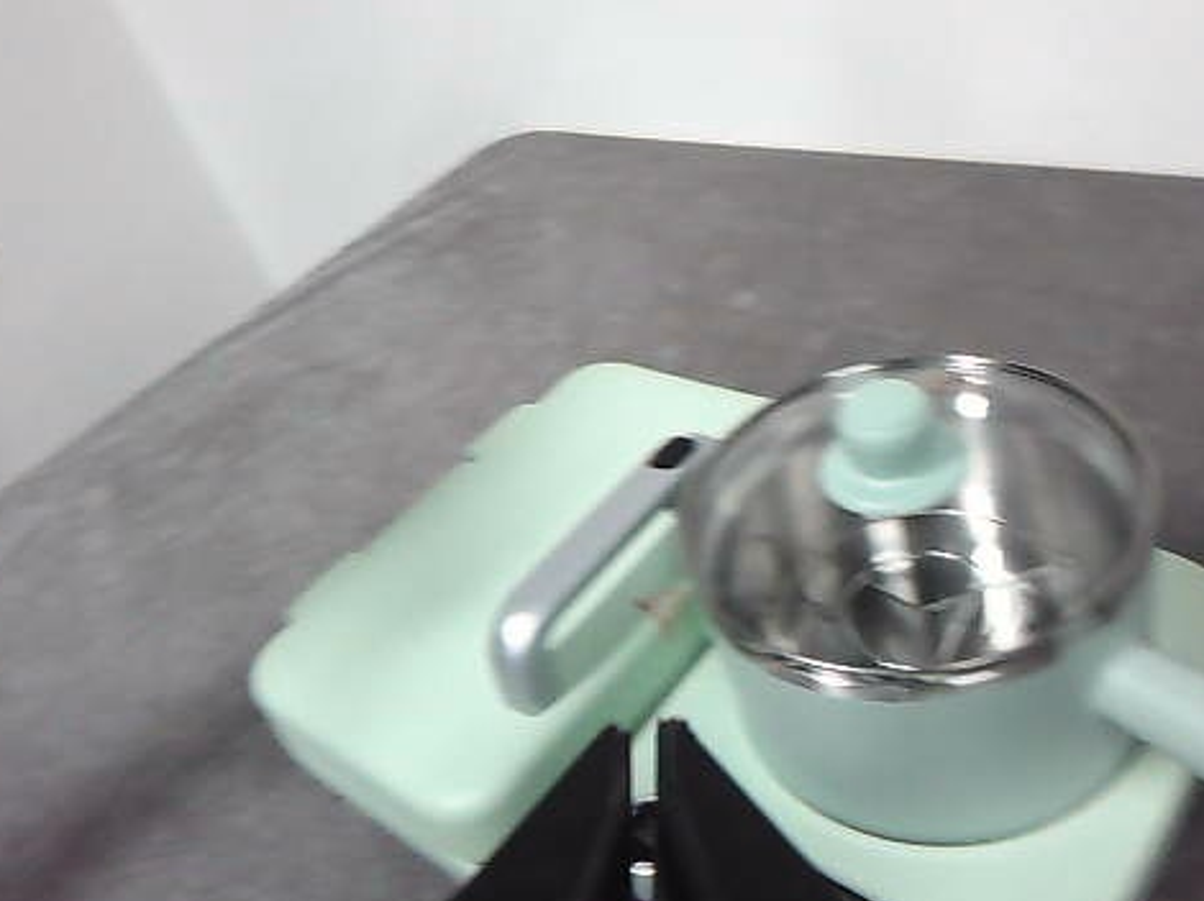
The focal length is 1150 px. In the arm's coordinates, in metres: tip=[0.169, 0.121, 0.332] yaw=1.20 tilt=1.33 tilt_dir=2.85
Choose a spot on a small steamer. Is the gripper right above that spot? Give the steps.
Small steamer: at (926, 671)
Where the gripper would land: below the image
Offset right in the image ≈ 0.038 m
Offset up in the image ≈ 0.160 m
Image right, in the arm's axes = (cos(yaw), sin(yaw)) = (cos(1.20), sin(1.20)) = (0.362, 0.932)
Image up, in the arm's axes = (-sin(yaw), cos(yaw)) = (-0.932, 0.362)
Move = offset right · image right + offset up · image up = 0.038 · (0.362, 0.932) + 0.160 · (-0.932, 0.362) = (-0.135, 0.093) m
Target = tip + move = (0.169, 0.121) + (-0.135, 0.093) = (0.034, 0.214) m
Distance to move = √((-0.135)² + 0.093²) = 0.164 m
Lined up (within 0.02 m)? 0.164 ≥ 0.02, so no
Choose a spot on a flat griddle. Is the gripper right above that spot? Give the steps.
Flat griddle: at (467, 618)
Where the gripper would land: below the image
Offset right in the image ≈ -0.139 m
Offset up in the image ≈ 0.282 m
Image right, in the arm's axes = (cos(yaw), sin(yaw)) = (cos(1.20), sin(1.20)) = (0.362, 0.932)
Image up, in the arm's axes = (-sin(yaw), cos(yaw)) = (-0.932, 0.362)
Move = offset right · image right + offset up · image up = -0.139 · (0.362, 0.932) + 0.282 · (-0.932, 0.362) = (-0.313, -0.027) m
Target = tip + move = (0.169, 0.121) + (-0.313, -0.027) = (-0.144, 0.094) m
Distance to move = √((-0.313)² + (-0.027)²) = 0.314 m
Lined up (within 0.02 m)? 0.314 ≥ 0.02, so no
